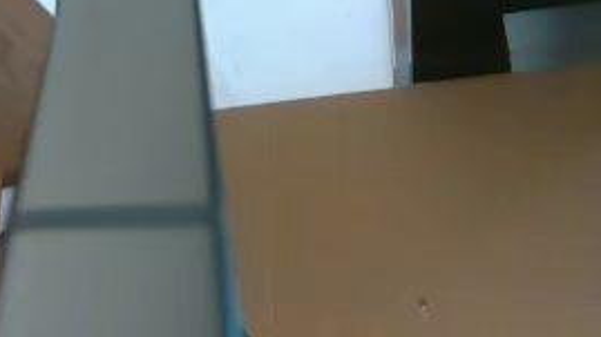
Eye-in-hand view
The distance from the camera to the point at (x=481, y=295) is 98.1 cm.
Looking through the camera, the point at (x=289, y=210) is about 104.3 cm away.
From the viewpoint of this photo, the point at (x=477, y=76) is 103.7 cm away.
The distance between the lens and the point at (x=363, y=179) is 103.7 cm.
